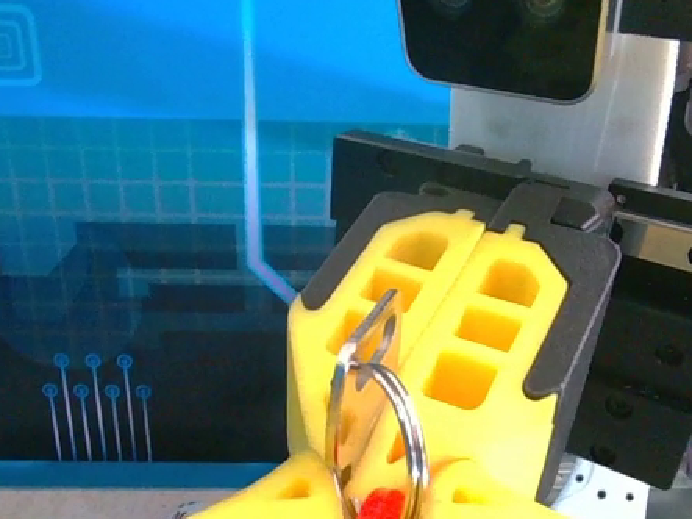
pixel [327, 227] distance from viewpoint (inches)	26.2
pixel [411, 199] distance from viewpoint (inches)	5.2
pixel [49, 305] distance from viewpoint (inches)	27.4
